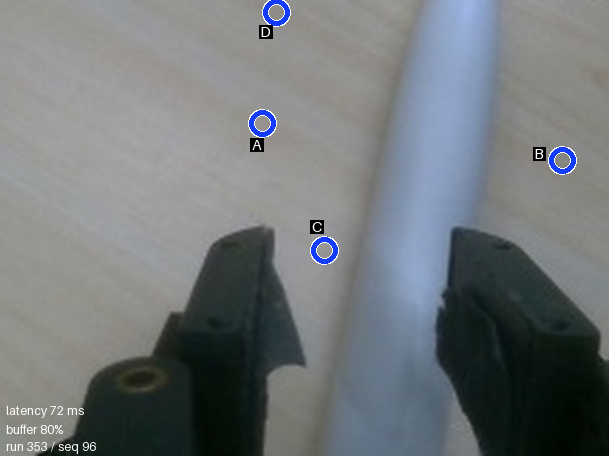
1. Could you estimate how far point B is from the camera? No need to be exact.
174 millimeters.
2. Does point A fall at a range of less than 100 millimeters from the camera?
No.
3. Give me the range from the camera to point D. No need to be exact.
183 millimeters.
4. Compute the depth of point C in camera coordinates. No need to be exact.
160 millimeters.
